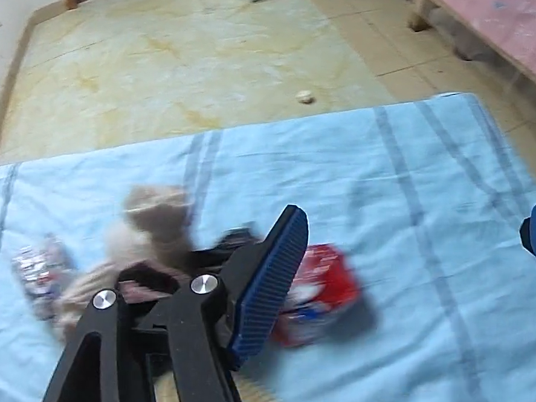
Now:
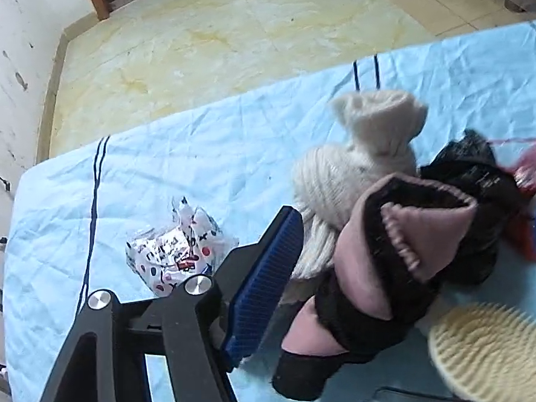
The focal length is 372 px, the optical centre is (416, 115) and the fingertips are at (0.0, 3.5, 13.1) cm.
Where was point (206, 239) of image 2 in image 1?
[55, 268]
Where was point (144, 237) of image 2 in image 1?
[22, 255]
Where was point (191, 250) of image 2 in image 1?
[46, 273]
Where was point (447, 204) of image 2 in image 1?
[174, 290]
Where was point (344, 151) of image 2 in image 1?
[133, 230]
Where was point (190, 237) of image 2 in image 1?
[45, 264]
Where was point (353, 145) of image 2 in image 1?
[138, 228]
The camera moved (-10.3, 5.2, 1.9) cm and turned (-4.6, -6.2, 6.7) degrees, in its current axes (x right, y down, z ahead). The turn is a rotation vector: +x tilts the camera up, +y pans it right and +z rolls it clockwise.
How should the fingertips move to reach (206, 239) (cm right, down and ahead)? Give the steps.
Match in image 1: (55, 268)
Lens distortion: too large to triangulate
Depth by eye ≈ 14.0 cm
Right of the camera ≈ -9.3 cm
Down from the camera ≈ 5.5 cm
Offset = (right, down, depth) − fingertips = (-9.3, 5.5, 14.0) − (0.0, 3.5, 13.1) = (-9.3, 2.0, 0.9) cm
Is that point where the fingertips would close? no
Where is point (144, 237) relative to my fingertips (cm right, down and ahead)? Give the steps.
Match in image 1: (22, 255)
Lens distortion: too large to triangulate
Depth by eye ≈ 14.2 cm
Right of the camera ≈ -13.6 cm
Down from the camera ≈ 6.1 cm
Offset = (right, down, depth) − fingertips = (-13.6, 6.1, 14.2) − (0.0, 3.5, 13.1) = (-13.6, 2.6, 1.1) cm
Is that point where the fingertips would close? no
